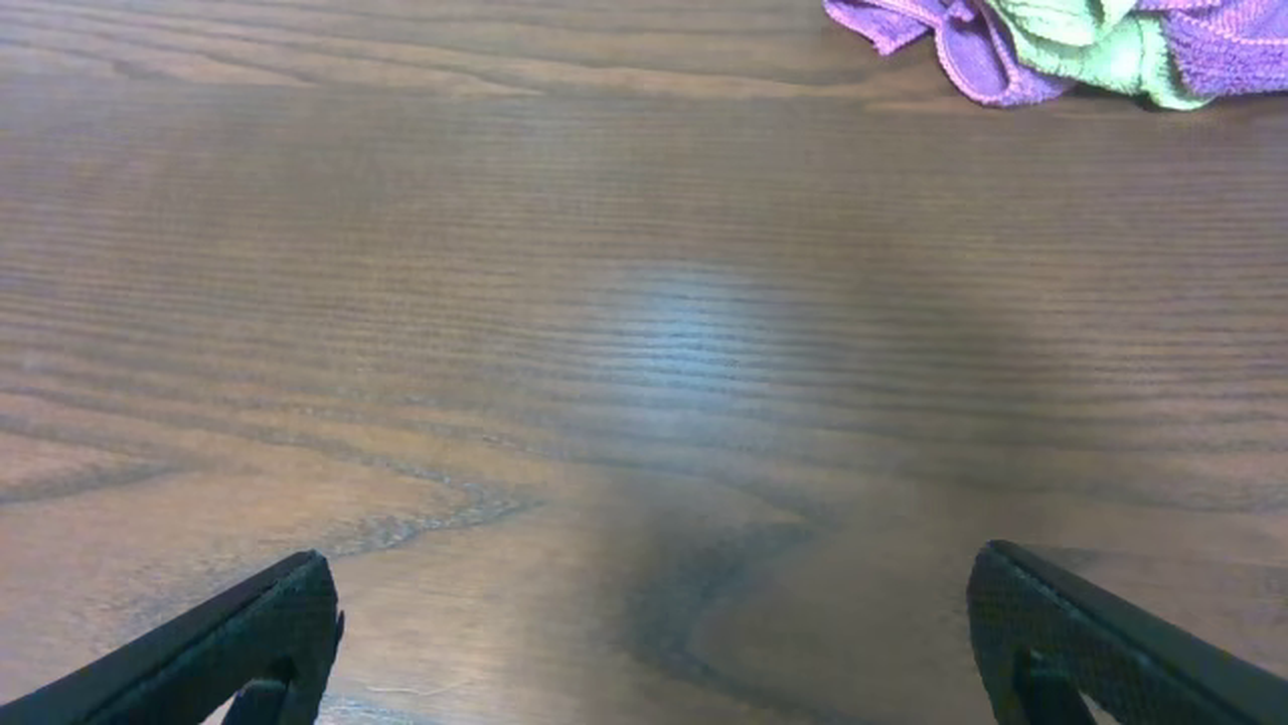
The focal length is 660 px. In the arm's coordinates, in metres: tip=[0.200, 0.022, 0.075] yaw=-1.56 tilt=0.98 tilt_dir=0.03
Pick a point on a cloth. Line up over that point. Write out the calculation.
Cloth: pixel (995, 81)
Spot straight below the gripper: (648, 670)
Gap right in the image ≈ 0.144 m
Gap up in the image ≈ 0.218 m
Image right, in the arm's axes = (cos(yaw), sin(yaw)) = (cos(-1.56), sin(-1.56)) = (0.011, -1.000)
Image up, in the arm's axes = (-sin(yaw), cos(yaw)) = (1.000, 0.011)
Move = gap right * image right + gap up * image up = 0.144 * (0.011, -1.000) + 0.218 * (1.000, 0.011) = (0.220, -0.142) m
Goal = tip + move = (0.200, 0.022) + (0.220, -0.142) = (0.420, -0.120) m
Length of the move = sqrt(0.220^2 + (-0.142)^2) = 0.262 m
Lined up before moving (within 0.02 m)? 0.262 >= 0.02, so no
